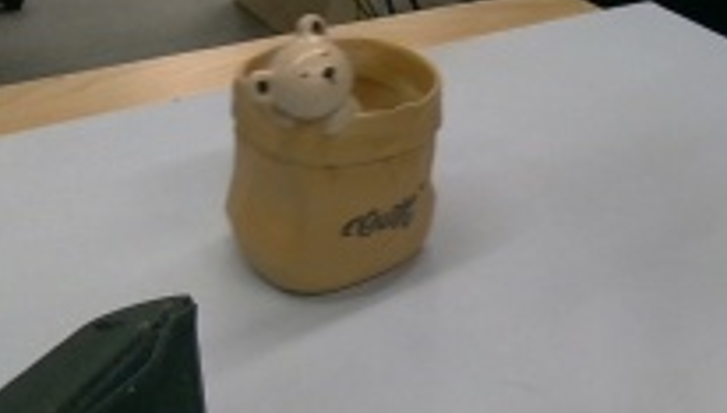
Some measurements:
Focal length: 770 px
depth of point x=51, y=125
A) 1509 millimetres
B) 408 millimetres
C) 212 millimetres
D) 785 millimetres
B)
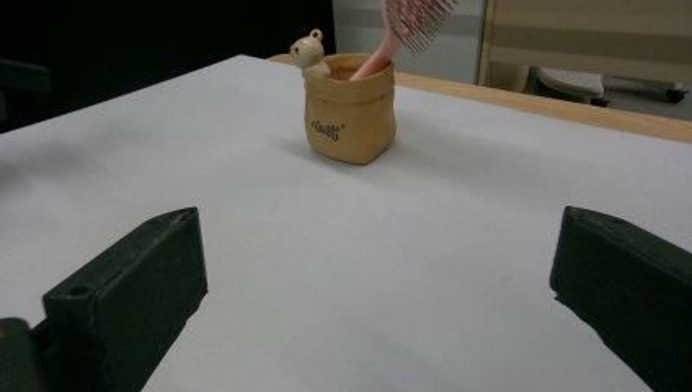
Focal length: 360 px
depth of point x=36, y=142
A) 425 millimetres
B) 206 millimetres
A)
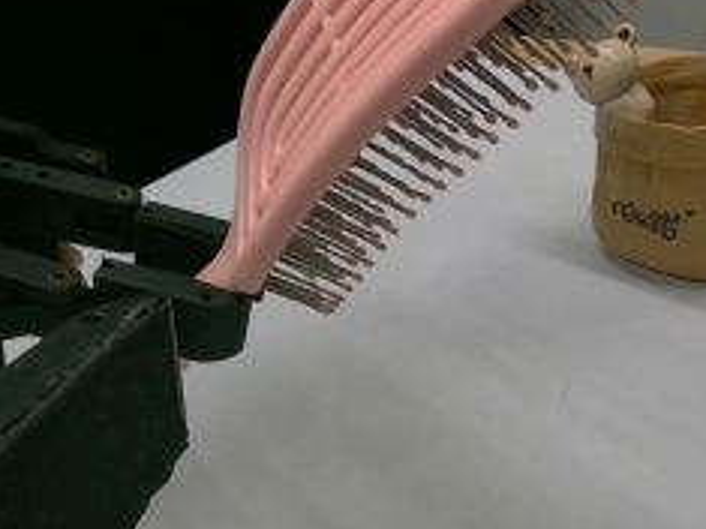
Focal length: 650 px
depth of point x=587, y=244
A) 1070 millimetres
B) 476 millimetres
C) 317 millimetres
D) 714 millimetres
C)
